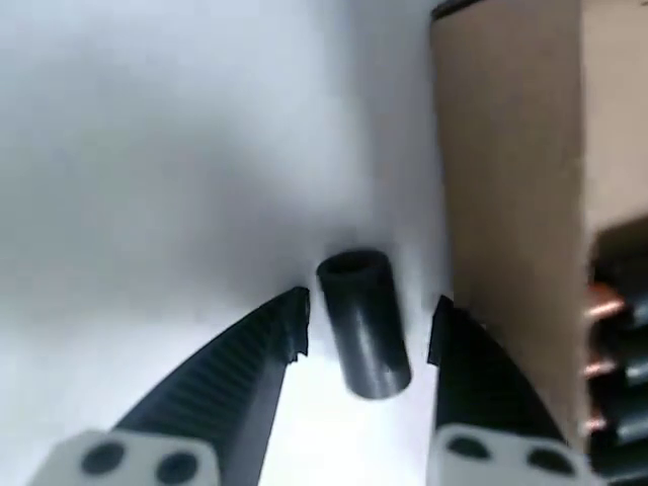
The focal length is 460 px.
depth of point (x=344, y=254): 12.7 cm
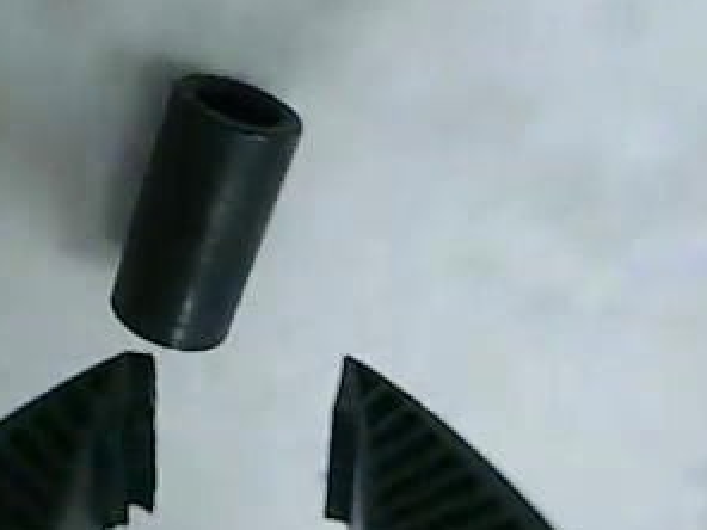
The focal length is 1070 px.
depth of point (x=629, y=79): 14.7 cm
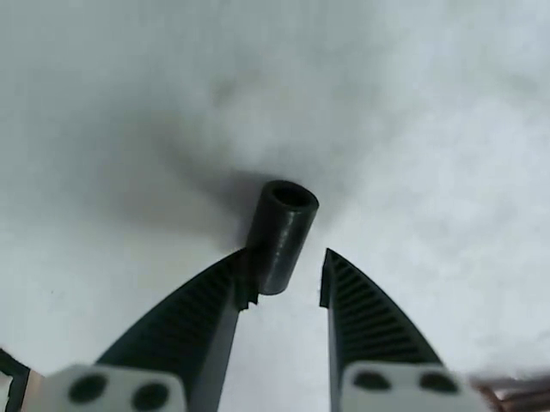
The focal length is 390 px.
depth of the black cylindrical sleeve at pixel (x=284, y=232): 11.7 cm
